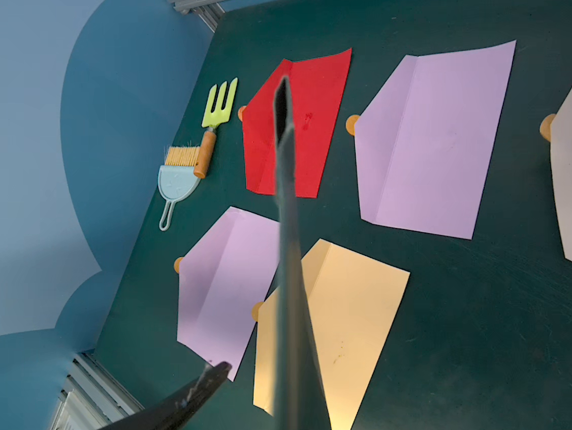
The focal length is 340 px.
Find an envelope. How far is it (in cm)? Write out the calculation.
Position in the image: (228, 267)
Endpoints: (195, 351), (248, 212)
Apparent span = √((248 - 195)² + (351 - 212)²) = 149 px
Actual span ≈ 22.1 cm
Distance from the camera = focal length · actual span / apparent span = 340 · 22.1 / 149 = 50.4 cm
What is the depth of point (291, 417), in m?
0.089
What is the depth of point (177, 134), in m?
0.710
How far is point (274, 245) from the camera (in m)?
0.501
